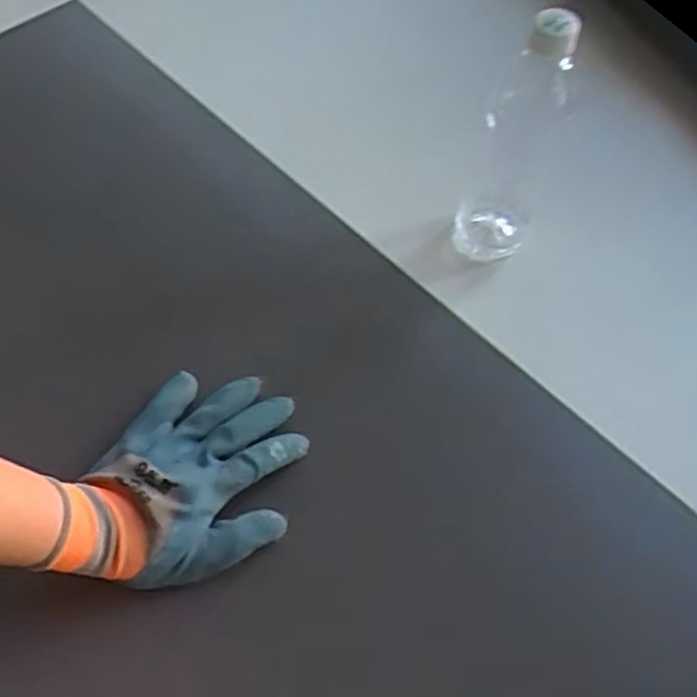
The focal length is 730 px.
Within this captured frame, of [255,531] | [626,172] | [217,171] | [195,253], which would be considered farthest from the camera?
[195,253]

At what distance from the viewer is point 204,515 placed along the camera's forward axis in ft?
1.610

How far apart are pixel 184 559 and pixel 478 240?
383mm

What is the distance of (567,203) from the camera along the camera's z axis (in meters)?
0.645

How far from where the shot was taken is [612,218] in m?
0.654

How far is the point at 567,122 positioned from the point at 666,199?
13.8cm

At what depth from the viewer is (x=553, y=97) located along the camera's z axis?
21.64 inches

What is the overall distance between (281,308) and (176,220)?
250mm

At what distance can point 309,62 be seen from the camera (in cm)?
72.0

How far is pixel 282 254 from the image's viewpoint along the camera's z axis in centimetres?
78.3

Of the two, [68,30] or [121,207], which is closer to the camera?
[68,30]

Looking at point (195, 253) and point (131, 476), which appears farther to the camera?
point (195, 253)

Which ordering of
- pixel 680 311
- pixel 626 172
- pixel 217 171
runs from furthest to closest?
1. pixel 217 171
2. pixel 680 311
3. pixel 626 172

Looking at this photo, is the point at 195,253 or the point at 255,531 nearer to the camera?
the point at 255,531

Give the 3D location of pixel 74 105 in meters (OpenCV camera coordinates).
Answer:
(-0.355, -0.315, 0.943)

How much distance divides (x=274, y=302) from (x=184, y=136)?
9.03 inches

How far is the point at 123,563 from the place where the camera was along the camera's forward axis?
46.9cm

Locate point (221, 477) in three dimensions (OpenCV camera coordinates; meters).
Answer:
(-0.087, 0.088, 0.498)

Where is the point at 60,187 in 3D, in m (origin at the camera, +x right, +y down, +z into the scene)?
(-0.426, -0.238, 1.081)

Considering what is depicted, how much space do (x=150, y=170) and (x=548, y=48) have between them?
23.24 inches

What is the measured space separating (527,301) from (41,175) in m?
0.746

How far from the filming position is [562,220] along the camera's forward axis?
0.652 meters

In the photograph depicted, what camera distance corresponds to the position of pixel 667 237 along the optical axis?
2.192 feet
